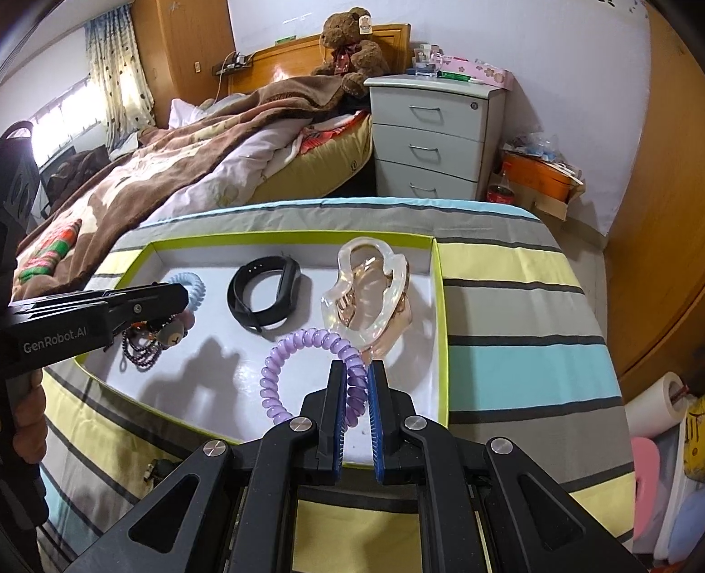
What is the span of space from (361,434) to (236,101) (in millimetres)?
1378

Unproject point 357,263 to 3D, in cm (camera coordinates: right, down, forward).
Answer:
(0.3, -1.5, 17.7)

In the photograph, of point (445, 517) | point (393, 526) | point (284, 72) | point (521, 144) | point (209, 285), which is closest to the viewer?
point (445, 517)

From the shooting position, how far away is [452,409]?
0.14 meters

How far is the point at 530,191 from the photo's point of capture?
32.75 inches

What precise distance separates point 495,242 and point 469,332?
108 millimetres

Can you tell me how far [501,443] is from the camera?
60mm

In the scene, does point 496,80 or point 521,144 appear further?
point 521,144

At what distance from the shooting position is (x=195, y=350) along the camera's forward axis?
0.18m

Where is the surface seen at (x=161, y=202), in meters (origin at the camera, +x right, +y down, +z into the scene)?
(-0.434, -0.196, 0.506)

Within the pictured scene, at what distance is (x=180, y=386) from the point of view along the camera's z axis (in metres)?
0.16

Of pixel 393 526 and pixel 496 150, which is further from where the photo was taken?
pixel 496 150

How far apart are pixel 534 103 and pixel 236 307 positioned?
1.26 meters

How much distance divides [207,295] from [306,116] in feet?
2.69

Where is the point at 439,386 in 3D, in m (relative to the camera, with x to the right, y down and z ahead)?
(0.042, 0.048, 0.124)

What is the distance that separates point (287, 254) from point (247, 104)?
1.16 m

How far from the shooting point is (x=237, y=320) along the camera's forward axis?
0.19 m

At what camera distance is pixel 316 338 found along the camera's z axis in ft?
0.44

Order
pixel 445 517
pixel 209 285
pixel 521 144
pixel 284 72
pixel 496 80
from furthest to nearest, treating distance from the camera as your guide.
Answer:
pixel 284 72, pixel 521 144, pixel 496 80, pixel 209 285, pixel 445 517

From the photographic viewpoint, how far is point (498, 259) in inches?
8.48

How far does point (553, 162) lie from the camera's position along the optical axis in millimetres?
805

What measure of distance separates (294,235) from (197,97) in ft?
6.87

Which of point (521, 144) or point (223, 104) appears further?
point (223, 104)
